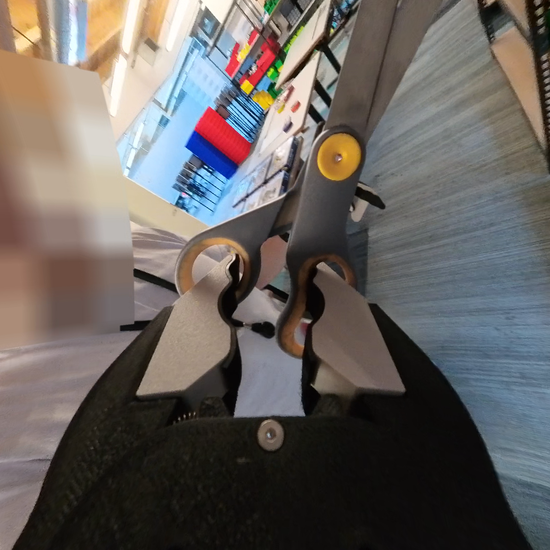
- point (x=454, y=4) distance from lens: 2.2 m
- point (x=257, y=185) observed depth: 1.9 m
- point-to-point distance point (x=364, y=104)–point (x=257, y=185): 1.9 m
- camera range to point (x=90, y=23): 4.0 m
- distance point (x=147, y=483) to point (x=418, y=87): 3.0 m
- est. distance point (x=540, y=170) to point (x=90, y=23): 6.6 m
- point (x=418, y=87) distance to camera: 2.1 m
